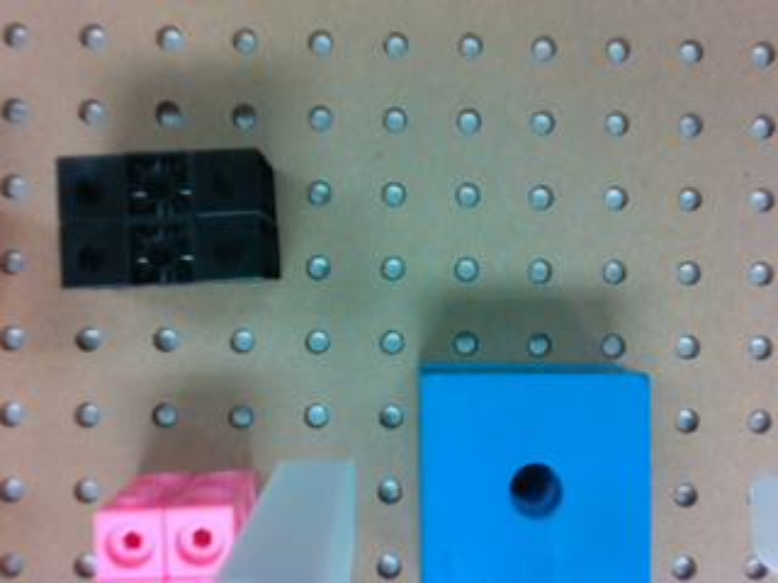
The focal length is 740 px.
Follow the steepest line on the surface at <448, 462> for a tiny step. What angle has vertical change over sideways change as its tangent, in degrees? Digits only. 0
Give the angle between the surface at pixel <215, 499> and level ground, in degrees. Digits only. 88
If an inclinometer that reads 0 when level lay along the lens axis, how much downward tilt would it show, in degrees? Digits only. 89
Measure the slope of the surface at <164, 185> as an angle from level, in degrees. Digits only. 11
